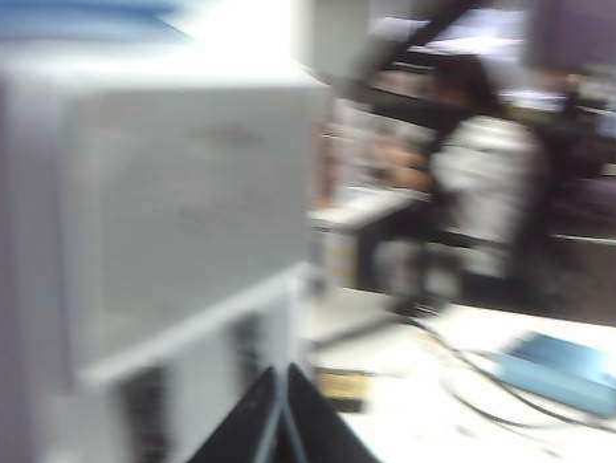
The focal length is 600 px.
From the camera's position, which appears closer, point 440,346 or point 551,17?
point 440,346

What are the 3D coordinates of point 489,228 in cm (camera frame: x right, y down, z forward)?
(57.2, -0.8, 192.9)

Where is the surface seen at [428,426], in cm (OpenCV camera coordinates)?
(12.5, 20.3, 63.2)

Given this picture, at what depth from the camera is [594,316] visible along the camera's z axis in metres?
2.326

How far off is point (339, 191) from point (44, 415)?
1.474m

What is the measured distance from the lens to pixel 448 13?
1.833m

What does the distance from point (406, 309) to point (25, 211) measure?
71.7cm

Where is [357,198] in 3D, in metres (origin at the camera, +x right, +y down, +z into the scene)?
(0.147, -0.100, 1.814)

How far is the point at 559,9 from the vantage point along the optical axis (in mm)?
3112

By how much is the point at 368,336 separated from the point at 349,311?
97 millimetres

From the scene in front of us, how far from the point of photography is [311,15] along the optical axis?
3543mm

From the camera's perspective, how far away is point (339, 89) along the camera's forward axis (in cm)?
174.5

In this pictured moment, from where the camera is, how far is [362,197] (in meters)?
1.832

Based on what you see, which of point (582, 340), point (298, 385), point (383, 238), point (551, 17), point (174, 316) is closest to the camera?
point (298, 385)

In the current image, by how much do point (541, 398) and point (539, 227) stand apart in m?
1.399

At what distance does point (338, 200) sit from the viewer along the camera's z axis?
175.7 cm

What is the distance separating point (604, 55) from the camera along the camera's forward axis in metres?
3.200

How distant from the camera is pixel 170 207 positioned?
0.375m

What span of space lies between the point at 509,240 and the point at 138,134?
173.8 cm

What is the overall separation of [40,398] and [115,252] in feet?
0.285

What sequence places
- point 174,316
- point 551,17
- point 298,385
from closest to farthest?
point 298,385 < point 174,316 < point 551,17

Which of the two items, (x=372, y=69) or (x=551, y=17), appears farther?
(x=551, y=17)
